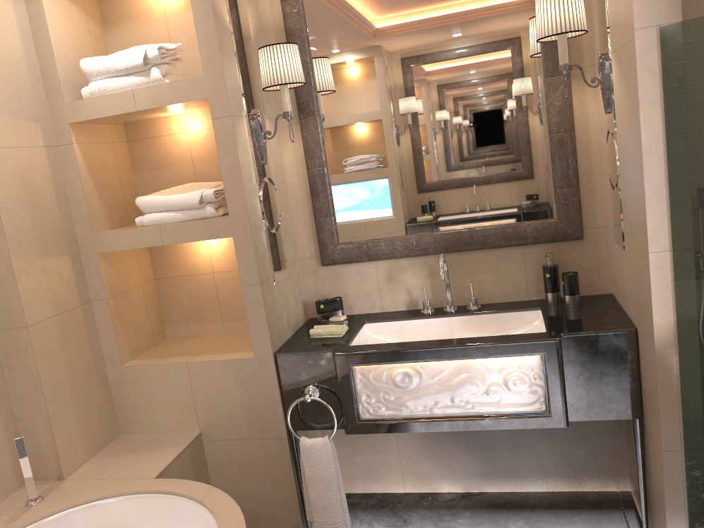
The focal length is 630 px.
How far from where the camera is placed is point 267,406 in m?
2.52

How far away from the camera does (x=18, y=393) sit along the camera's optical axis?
2.32 m

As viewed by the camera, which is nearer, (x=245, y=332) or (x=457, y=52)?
(x=457, y=52)

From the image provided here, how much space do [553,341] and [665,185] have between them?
643mm

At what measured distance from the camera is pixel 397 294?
111 inches

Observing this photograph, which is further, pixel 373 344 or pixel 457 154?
pixel 457 154

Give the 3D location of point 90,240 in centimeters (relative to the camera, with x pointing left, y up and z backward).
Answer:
(106, 10, -255)

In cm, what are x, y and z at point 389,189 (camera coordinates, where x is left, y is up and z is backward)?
(-16, 32, -271)

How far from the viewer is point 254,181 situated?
2.46m

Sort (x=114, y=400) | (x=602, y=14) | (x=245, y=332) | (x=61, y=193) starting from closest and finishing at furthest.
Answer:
(x=602, y=14), (x=61, y=193), (x=114, y=400), (x=245, y=332)

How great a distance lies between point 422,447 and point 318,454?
0.64 meters

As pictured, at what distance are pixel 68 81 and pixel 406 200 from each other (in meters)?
1.45

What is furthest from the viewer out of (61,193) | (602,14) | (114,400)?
(114,400)

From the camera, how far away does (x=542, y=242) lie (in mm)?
2604

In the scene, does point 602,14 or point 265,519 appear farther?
point 265,519

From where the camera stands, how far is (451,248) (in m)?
2.69

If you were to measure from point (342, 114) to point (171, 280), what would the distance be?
1099mm

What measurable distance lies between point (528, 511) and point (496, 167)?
1.45 meters

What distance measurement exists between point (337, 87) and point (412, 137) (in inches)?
15.1

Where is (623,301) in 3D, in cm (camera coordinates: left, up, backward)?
(-102, -14, -236)

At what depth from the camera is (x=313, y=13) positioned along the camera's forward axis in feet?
8.64

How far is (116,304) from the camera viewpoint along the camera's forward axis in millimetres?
2639

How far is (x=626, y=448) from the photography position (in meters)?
2.64
